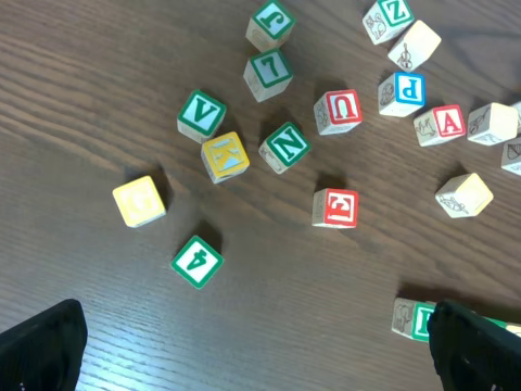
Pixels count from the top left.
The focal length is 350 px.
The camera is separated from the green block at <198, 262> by 0.27 m.
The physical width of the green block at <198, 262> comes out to 0.03 m.
